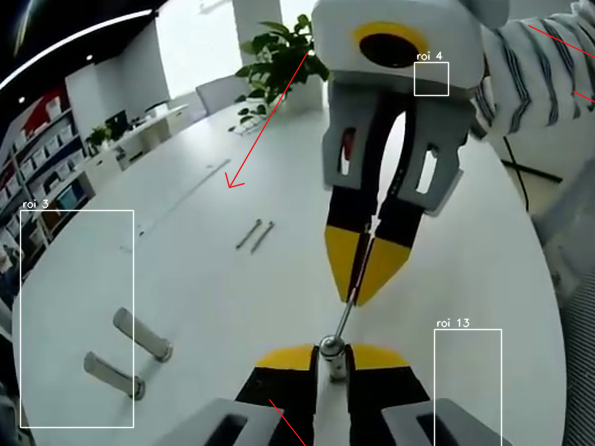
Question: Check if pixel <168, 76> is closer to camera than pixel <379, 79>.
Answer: No

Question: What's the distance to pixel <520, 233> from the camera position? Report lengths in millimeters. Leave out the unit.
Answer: 212

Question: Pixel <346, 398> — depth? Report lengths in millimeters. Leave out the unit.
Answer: 137

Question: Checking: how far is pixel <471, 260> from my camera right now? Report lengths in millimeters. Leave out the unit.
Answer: 204

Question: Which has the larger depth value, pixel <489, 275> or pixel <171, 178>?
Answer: pixel <171, 178>

